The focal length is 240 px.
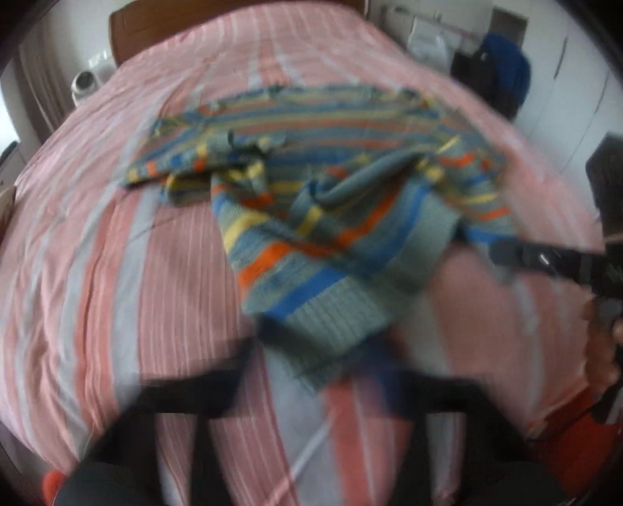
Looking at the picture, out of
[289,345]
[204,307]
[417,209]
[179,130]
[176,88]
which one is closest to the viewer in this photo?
[289,345]

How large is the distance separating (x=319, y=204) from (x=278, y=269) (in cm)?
5.6

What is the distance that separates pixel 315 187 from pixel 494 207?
145mm

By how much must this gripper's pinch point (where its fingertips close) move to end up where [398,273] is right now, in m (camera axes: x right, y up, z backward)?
(0.052, 0.025, -0.001)

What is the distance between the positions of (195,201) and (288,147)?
0.096 metres

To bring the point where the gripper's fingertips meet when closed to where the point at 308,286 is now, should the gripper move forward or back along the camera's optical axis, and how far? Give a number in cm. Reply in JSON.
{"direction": "back", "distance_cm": 2.5}

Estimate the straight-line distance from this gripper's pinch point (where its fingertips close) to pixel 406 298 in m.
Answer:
0.058

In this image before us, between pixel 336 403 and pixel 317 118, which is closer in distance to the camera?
pixel 336 403

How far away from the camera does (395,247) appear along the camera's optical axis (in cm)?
14.3

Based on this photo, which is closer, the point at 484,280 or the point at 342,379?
the point at 342,379

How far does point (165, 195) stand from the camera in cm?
16.3

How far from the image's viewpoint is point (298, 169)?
7.08 inches

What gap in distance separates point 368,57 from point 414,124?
459 mm

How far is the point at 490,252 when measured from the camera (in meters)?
0.122

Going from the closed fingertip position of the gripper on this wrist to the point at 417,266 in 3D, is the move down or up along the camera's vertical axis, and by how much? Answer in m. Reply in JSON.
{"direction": "up", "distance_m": 0.029}

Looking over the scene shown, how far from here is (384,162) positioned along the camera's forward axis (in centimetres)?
15.2

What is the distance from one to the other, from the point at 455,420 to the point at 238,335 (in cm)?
13.9

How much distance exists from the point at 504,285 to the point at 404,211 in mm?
102

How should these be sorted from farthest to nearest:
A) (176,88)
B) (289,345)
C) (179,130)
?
(176,88) > (179,130) > (289,345)

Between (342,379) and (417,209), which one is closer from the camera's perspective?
(342,379)

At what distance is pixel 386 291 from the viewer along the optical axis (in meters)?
0.124

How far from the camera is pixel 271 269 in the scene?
0.110m

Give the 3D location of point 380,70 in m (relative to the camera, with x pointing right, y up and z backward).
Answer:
(0.163, 0.426, -0.408)

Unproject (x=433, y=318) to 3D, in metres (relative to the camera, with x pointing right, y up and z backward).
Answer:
(0.077, -0.037, -0.130)

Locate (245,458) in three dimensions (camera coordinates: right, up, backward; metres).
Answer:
(-0.034, -0.108, -0.092)

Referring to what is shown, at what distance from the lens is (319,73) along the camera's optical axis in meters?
0.367

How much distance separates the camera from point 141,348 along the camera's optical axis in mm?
115
